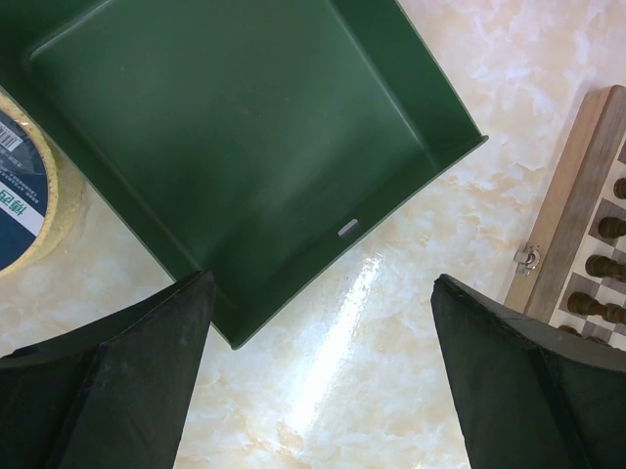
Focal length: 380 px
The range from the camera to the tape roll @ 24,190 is 18.7 cm.
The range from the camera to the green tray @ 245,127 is 24.5 cm.
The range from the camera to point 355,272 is 27.5 cm.
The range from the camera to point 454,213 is 28.9 cm.
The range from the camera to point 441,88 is 22.0 cm.
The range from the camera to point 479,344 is 10.3 cm.
